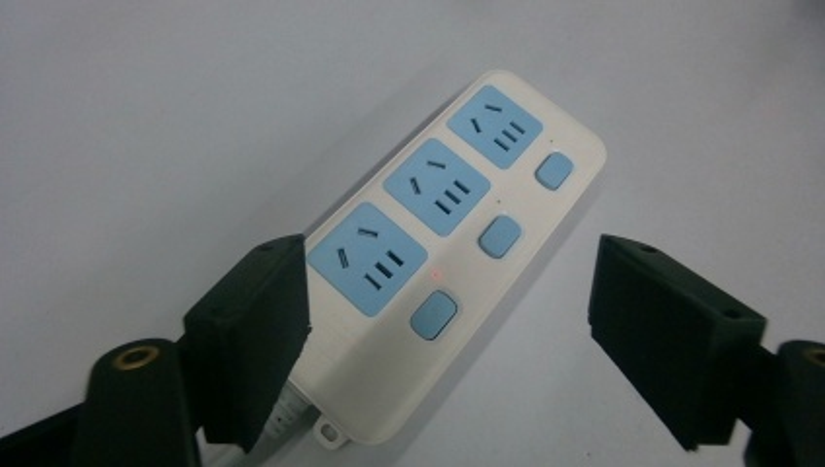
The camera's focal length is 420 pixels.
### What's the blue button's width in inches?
0.4

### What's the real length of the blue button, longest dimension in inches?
0.7

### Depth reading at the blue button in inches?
6.1

